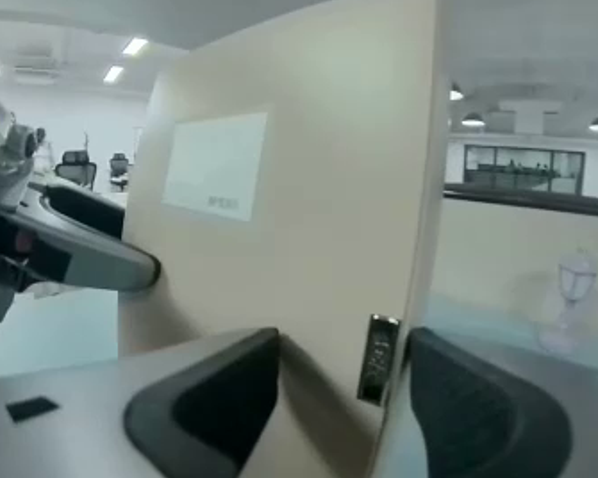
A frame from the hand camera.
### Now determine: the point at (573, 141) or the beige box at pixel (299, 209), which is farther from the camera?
the point at (573, 141)

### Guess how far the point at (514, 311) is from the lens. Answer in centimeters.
approx. 46.9 centimeters

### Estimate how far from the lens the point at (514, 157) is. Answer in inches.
approx. 194.9 inches

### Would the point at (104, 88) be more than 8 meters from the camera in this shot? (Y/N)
N

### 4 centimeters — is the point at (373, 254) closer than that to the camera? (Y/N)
N

